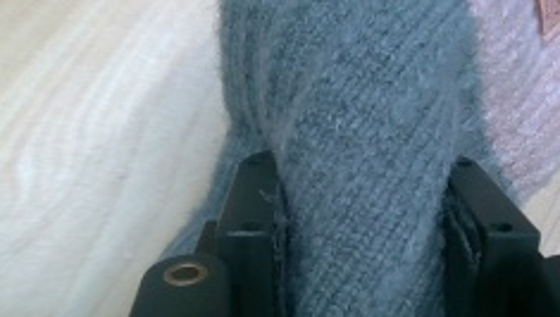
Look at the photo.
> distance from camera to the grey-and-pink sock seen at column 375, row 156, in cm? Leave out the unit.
7.9
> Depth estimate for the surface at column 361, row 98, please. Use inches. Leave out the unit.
3.2
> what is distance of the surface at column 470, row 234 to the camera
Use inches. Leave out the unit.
3.0
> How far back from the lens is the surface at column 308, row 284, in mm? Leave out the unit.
78
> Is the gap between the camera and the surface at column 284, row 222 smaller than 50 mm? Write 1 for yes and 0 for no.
0
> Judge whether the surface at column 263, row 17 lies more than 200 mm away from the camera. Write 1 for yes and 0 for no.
0
